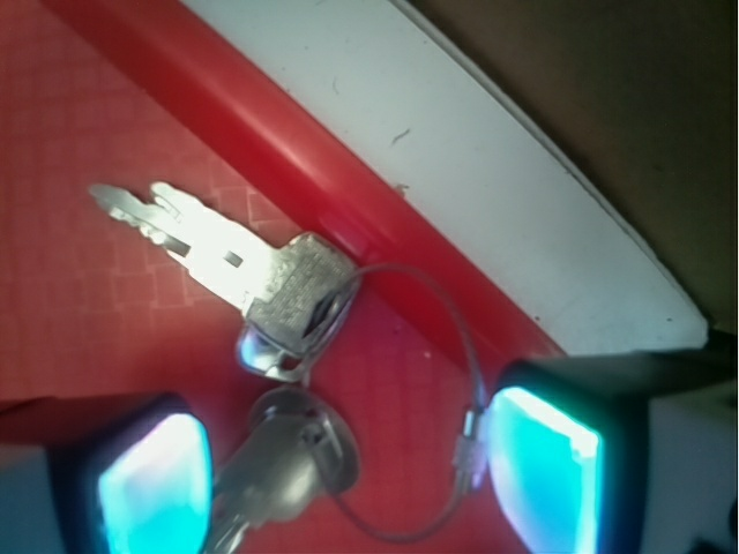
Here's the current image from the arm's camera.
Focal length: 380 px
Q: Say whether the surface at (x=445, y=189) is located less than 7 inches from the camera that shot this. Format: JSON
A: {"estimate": true}
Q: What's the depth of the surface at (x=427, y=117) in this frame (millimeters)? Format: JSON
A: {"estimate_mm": 96}
